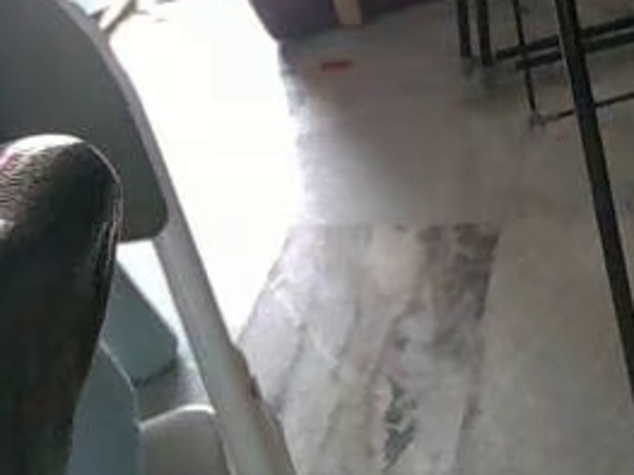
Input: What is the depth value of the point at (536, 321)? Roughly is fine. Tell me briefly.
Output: Approximately 107 centimeters.
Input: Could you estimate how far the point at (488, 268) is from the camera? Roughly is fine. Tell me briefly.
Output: 115 centimeters, roughly.
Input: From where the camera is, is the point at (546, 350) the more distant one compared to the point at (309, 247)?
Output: no
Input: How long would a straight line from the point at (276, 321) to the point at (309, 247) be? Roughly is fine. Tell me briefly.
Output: Best guess: 13 centimeters.
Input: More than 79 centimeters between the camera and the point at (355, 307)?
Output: yes
